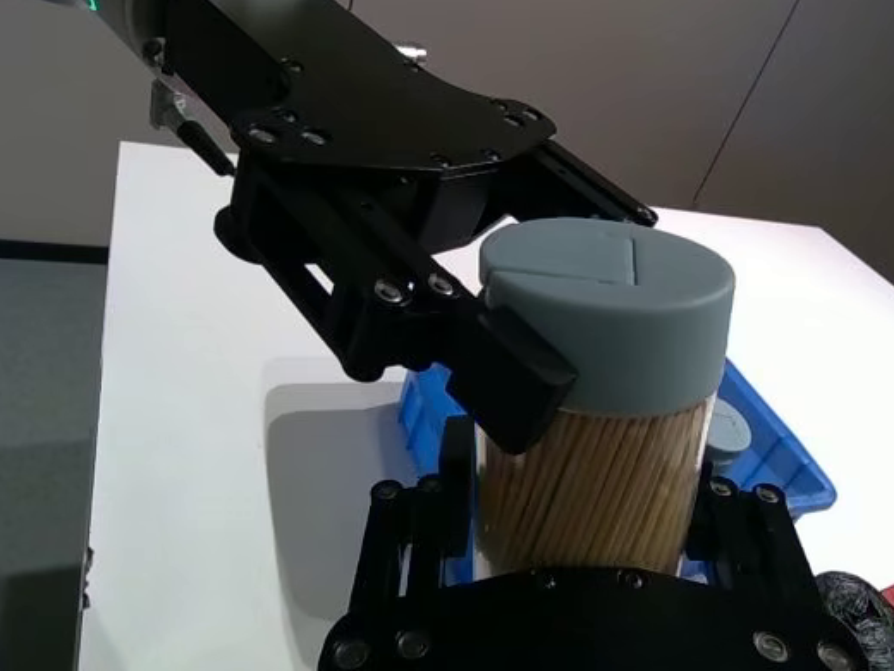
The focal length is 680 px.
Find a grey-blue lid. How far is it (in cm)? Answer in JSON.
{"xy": [630, 300], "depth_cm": 11.8}
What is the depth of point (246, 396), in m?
0.41
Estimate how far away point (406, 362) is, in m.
0.12
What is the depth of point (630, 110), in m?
1.64
